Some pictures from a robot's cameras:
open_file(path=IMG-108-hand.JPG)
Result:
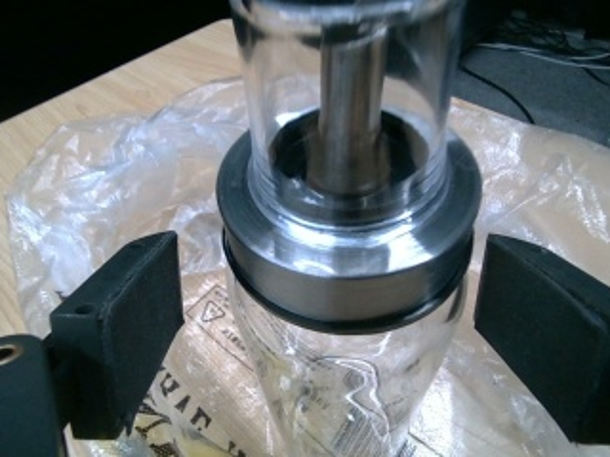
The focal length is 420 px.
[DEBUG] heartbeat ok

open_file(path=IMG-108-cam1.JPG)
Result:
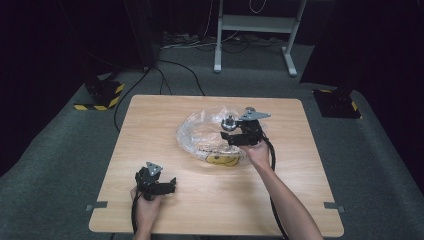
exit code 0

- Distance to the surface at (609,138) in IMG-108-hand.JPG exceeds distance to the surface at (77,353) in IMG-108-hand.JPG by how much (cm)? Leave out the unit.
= 122.0
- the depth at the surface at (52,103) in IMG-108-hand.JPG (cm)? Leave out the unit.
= 42.7
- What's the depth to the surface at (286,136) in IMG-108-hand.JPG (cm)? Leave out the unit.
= 6.1
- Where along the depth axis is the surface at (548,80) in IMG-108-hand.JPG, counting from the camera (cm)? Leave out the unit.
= 150.3
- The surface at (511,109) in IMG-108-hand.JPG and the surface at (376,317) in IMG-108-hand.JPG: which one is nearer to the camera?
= surface at (376,317) in IMG-108-hand.JPG
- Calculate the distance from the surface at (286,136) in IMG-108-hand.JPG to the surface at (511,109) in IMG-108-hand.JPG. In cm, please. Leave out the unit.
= 156.1
